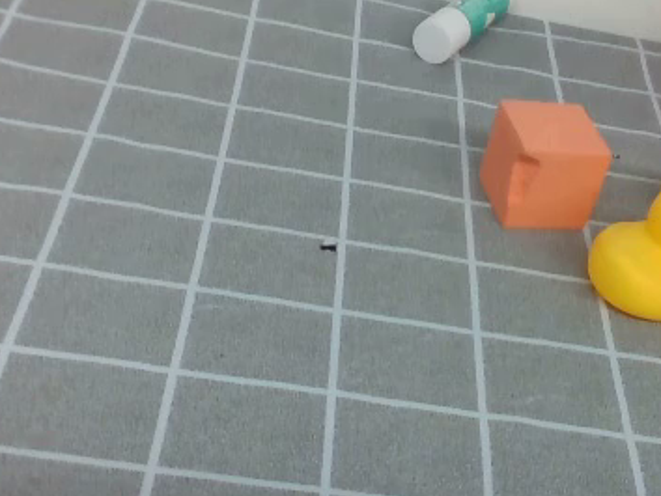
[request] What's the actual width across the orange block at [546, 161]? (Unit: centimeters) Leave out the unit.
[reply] 5.2
